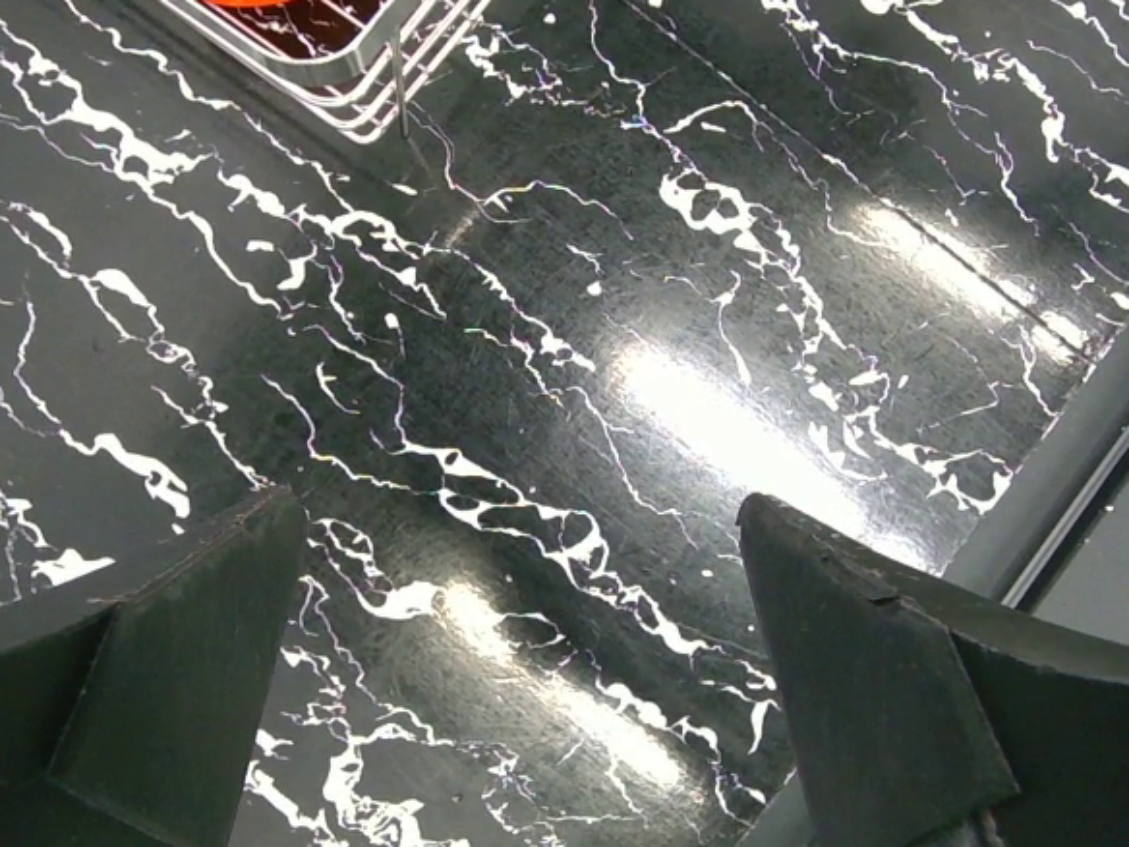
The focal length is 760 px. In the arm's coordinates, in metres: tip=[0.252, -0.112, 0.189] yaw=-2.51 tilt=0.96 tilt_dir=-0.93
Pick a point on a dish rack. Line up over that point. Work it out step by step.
Dish rack: pixel (352, 47)
Spot straight below the gripper: (531, 496)
Gap right in the picture ≈ -0.055 m
Gap up in the picture ≈ 0.135 m
Picture right, in the arm's axes = (cos(yaw), sin(yaw)) = (cos(-2.51), sin(-2.51)) = (-0.807, -0.590)
Picture up, in the arm's axes = (-sin(yaw), cos(yaw)) = (0.590, -0.807)
Move = gap right * picture right + gap up * picture up = -0.055 * (-0.807, -0.590) + 0.135 * (0.590, -0.807) = (0.124, -0.076) m
Goal = tip + move = (0.252, -0.112) + (0.124, -0.076) = (0.376, -0.188) m
Distance to move = sqrt(0.124^2 + (-0.076)^2) = 0.145 m
Already lined up (within 0.02 m)? 0.145 >= 0.02, so no
